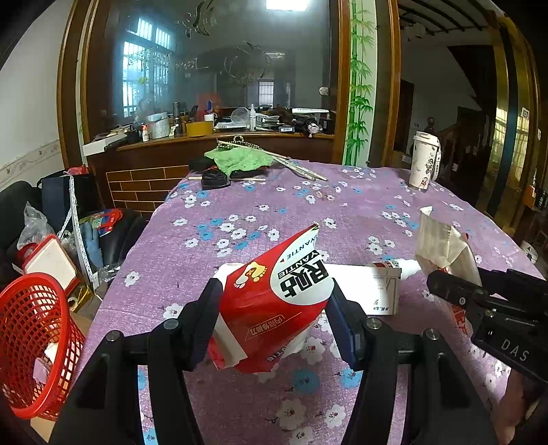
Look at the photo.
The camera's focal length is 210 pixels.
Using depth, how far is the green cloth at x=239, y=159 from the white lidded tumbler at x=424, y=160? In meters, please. Straight line: 0.546 meters.
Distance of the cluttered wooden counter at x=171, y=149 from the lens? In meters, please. I'd say 0.723 meters.
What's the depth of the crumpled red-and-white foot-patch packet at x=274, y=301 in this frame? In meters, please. It's roughly 0.097 meters from the lens.
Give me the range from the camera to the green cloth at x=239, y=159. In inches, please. It's about 19.6 inches away.
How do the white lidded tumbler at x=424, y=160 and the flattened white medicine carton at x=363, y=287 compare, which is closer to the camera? The flattened white medicine carton is in front.
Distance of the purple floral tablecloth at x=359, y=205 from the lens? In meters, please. Roughly 0.416 meters.
